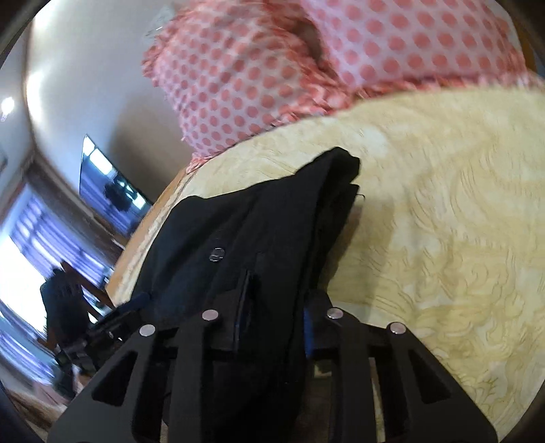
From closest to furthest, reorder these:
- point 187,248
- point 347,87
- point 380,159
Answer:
point 380,159 → point 187,248 → point 347,87

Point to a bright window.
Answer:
(20, 259)

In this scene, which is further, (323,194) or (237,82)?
(237,82)

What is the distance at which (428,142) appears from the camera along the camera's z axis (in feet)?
0.507

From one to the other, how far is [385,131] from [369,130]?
0.078 feet

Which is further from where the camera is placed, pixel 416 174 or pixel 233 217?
pixel 233 217

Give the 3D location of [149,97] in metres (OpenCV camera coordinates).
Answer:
(-0.478, -0.479, 0.606)

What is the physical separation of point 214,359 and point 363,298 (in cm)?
9.4

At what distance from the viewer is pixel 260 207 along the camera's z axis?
0.194 metres

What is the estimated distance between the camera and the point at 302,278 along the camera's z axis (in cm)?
10.9

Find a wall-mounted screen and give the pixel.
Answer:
[112,184]

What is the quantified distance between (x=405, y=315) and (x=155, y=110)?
3.025 ft

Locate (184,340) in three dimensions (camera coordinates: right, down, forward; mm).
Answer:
(-31, 42, 61)

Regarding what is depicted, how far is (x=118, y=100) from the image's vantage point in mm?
633

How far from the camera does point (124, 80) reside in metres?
0.542

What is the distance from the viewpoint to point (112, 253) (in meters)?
2.283

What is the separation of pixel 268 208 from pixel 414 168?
0.137m

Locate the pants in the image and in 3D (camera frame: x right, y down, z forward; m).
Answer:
(259, 239), at (-0.010, 0.014, 0.163)

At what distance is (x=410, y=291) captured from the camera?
97mm

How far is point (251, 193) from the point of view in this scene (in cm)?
22.4
